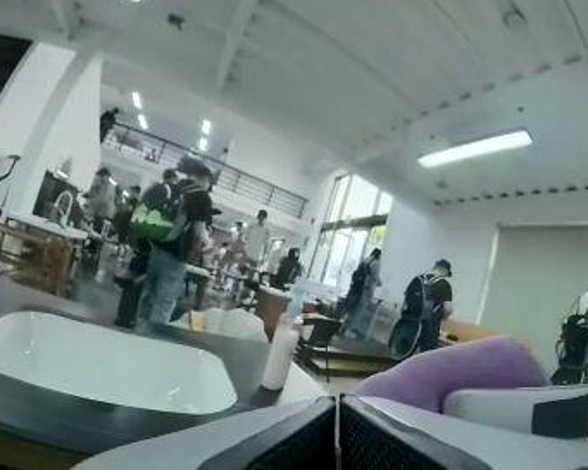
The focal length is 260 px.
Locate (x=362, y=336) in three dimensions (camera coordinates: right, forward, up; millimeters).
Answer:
(1108, 3934, -1660)

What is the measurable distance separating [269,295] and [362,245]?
3100mm

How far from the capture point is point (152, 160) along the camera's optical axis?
5837mm

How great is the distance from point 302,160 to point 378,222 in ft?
8.486

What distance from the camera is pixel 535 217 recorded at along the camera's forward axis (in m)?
2.649

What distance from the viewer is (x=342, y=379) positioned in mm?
2602

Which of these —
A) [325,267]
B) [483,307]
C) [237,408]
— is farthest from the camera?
[325,267]

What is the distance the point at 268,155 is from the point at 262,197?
105.2 cm

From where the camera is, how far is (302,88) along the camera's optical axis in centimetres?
272.4

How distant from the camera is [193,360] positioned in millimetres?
473

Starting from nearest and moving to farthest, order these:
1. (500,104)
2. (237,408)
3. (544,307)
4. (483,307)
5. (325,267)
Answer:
(237,408)
(500,104)
(544,307)
(483,307)
(325,267)

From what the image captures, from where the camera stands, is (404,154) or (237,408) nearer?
(237,408)

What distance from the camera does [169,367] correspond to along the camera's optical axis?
0.412 m

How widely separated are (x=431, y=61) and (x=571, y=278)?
296.2 centimetres

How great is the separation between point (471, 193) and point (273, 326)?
136.51 inches

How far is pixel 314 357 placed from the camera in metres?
2.838

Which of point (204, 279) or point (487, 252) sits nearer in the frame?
point (204, 279)

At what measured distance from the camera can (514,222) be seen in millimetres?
2913

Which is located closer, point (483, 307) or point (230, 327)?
point (230, 327)

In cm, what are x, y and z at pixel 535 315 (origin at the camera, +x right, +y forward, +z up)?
(303.9, 237.1, -95.9)

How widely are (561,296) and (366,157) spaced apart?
3074mm

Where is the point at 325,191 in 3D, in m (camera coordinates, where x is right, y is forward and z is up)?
(0.764, 6.513, 1.090)

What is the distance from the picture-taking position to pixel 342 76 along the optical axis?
236.5 cm
